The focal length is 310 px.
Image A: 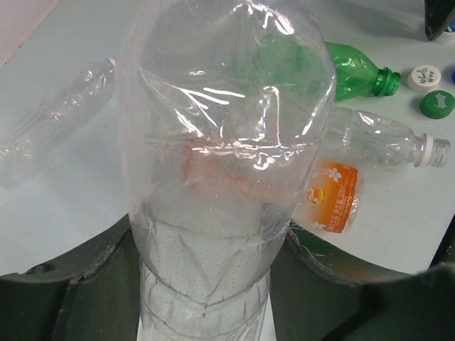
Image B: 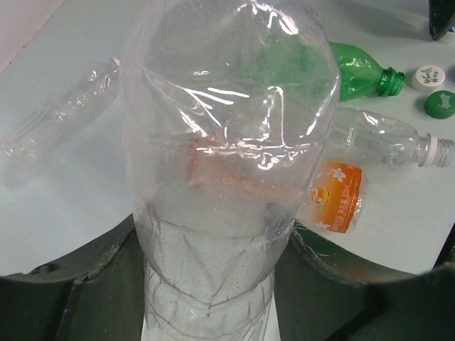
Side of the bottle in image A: right.
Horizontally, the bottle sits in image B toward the right.
